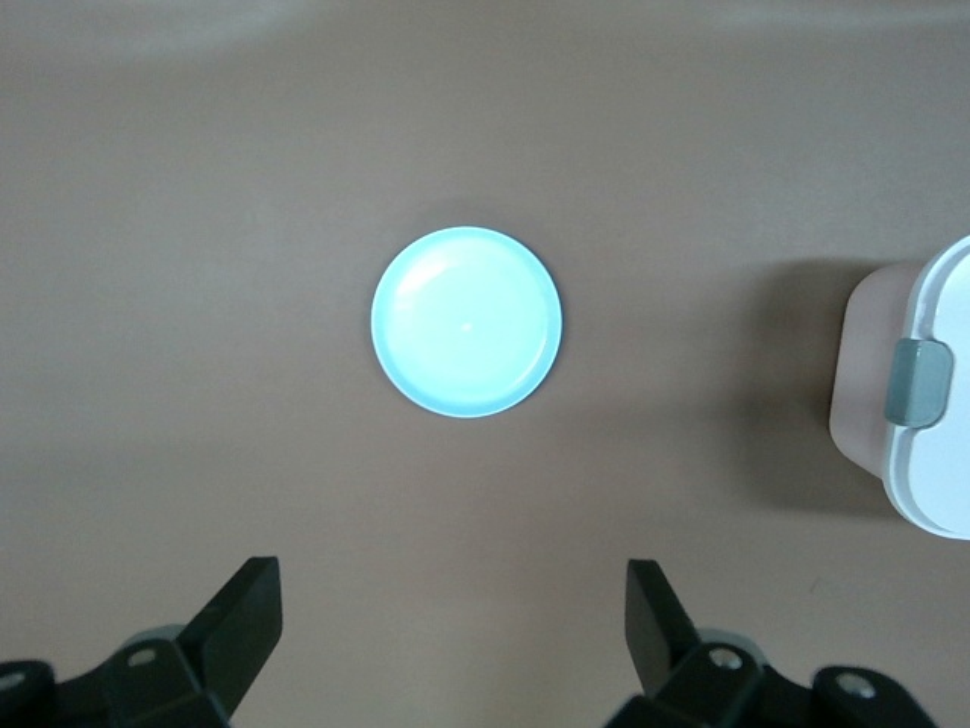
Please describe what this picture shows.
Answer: A pale blue round object lies on a plain greyish-brown surface, with part of a white-lidded container at the right and two black gripper fingers at the bottom.
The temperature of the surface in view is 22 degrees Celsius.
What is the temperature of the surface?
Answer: The temperature of the surface is 22 degrees Celsius.
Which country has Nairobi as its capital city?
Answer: Kenya
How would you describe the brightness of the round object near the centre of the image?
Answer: It is very bright and appears nearly overexposed.
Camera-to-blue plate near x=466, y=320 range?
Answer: 58.3 cm
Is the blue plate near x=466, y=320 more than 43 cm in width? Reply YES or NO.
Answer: NO
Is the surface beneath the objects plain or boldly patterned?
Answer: Plain, with no bold pattern
